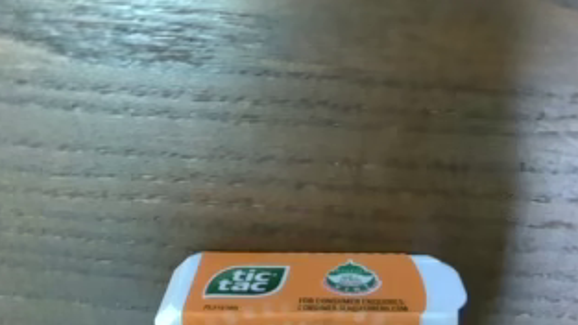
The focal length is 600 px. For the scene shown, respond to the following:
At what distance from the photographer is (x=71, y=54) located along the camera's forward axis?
0.076m

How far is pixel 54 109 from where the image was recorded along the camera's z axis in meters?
0.078

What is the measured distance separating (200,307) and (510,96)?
4.7cm

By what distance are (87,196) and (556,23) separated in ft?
0.211

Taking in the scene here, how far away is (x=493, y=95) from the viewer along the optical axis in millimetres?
77

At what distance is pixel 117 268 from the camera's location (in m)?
0.086

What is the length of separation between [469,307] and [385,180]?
0.024 m

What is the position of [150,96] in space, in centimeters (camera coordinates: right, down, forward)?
(-1.8, -0.8, 7.7)

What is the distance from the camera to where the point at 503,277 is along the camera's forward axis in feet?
0.281

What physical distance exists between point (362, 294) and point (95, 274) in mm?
39

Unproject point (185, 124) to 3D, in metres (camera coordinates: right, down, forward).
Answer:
(-0.013, -0.005, 0.078)

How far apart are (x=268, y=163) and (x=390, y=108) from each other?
1.7 cm

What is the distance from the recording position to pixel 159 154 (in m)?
0.080

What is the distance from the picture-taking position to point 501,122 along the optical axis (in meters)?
0.078

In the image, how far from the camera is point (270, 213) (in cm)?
8.3

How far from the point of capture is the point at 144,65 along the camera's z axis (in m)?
0.076

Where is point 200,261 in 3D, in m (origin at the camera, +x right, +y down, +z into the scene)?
(-0.012, 0.014, 0.083)

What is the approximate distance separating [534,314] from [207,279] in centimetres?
4.8
